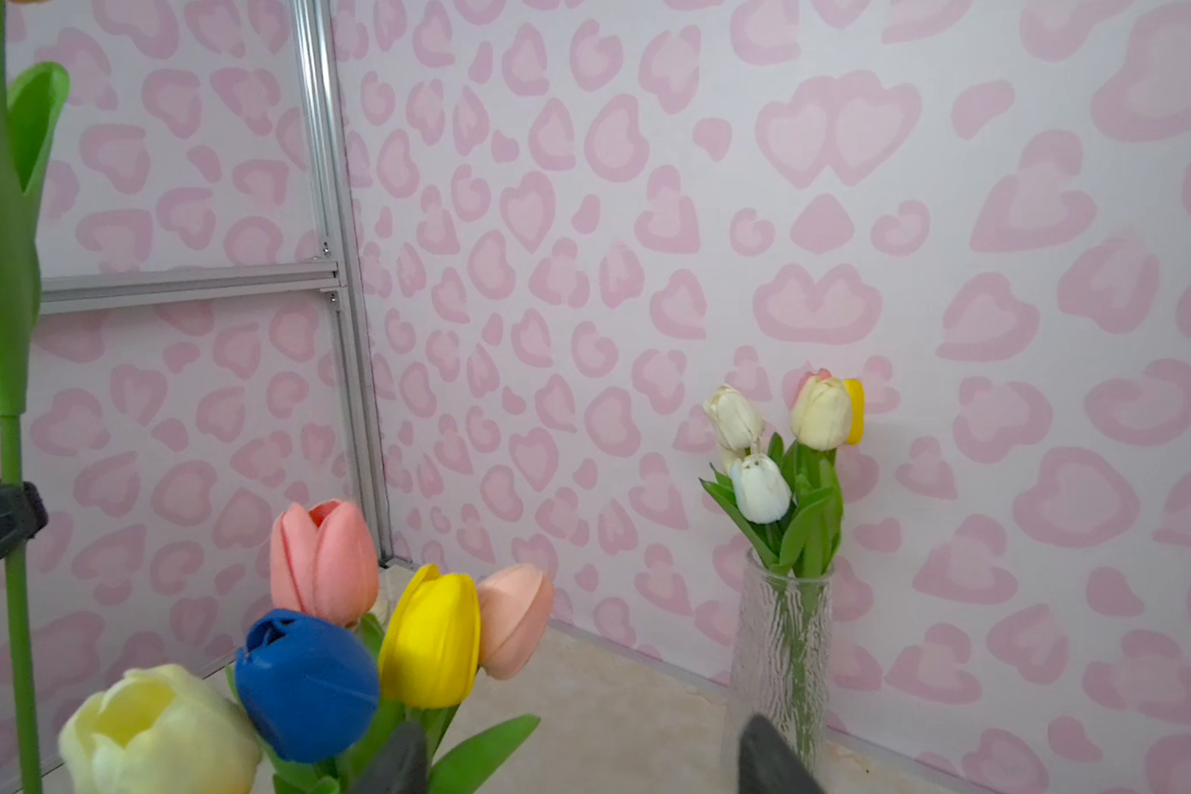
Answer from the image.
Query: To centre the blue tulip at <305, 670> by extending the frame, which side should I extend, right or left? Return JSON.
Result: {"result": "left"}
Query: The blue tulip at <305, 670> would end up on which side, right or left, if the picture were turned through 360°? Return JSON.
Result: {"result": "left"}
